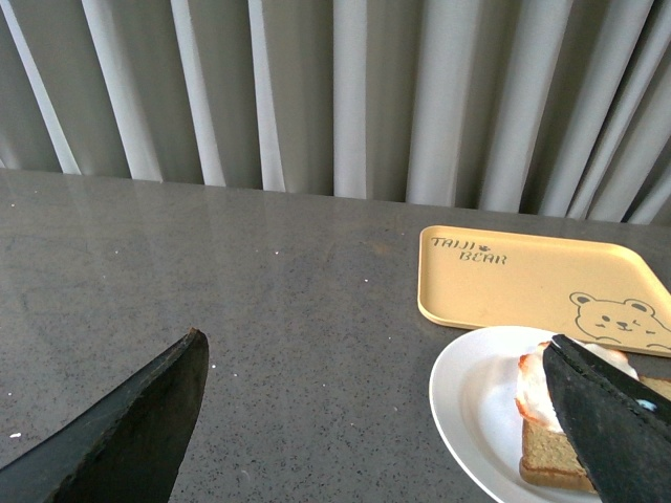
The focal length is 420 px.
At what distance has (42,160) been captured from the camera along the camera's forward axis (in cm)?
85.3

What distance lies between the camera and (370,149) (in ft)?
2.291

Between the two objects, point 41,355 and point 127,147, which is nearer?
point 41,355

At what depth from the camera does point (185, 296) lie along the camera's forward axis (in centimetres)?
51.4

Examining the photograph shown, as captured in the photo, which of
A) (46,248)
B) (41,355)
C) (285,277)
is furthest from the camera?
(46,248)

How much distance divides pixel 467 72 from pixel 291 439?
52.9cm

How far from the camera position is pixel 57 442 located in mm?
64

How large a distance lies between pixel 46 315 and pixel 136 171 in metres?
0.404

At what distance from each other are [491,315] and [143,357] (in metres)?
0.383

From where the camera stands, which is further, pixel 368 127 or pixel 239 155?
pixel 239 155

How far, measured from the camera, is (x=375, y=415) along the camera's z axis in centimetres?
37.0

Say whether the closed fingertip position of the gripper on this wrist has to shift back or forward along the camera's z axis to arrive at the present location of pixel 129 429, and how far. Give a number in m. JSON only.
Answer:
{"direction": "back", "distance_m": 0.033}

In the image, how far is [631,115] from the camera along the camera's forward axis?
58.2 cm

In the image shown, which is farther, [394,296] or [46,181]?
[46,181]

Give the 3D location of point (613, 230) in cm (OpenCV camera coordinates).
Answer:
(44.6, -4.3, 66.4)

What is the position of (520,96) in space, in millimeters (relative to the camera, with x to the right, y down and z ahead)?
(268, -232, 602)

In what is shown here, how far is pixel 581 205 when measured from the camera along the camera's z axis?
26.67 inches

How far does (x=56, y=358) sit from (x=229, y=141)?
448 mm

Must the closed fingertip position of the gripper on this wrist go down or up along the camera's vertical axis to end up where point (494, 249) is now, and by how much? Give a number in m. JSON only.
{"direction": "up", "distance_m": 0.031}

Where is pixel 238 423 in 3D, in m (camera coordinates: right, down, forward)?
(-0.084, 0.144, 0.360)

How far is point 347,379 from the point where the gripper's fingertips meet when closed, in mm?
318

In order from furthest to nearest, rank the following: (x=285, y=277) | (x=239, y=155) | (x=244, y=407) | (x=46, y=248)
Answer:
1. (x=239, y=155)
2. (x=46, y=248)
3. (x=285, y=277)
4. (x=244, y=407)

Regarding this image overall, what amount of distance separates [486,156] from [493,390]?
17.21 inches

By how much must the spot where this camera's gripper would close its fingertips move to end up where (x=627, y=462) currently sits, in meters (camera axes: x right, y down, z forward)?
(0.044, 0.016, -0.027)

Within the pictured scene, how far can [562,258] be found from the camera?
58.7 centimetres

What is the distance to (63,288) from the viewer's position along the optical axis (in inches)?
20.73

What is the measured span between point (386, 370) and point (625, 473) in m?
0.348
